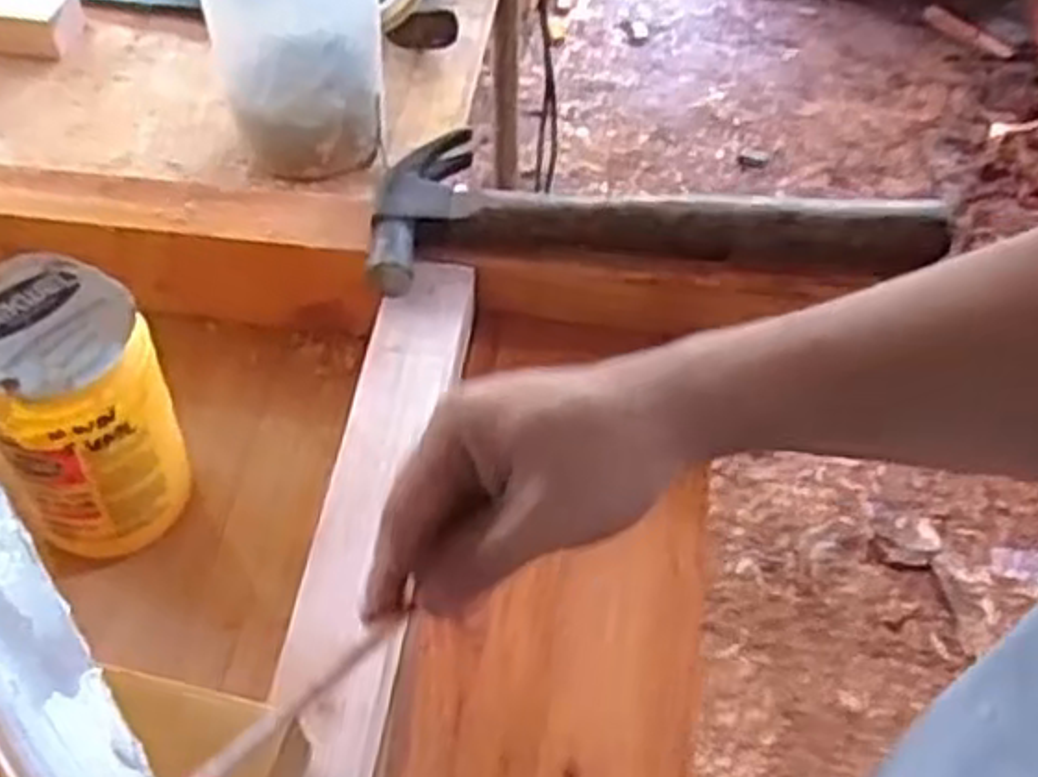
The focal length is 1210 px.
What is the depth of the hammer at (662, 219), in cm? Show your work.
Edge pixels: (370, 230), (950, 208)
Physical size across the view ≈ 35.4 cm
Apparent size = √((950 - 370)² + (230 - 208)²) = 580 px
Distance from the camera = focal length · physical size / apparent size = 1210 · 35.4 / 580 = 73.9 cm
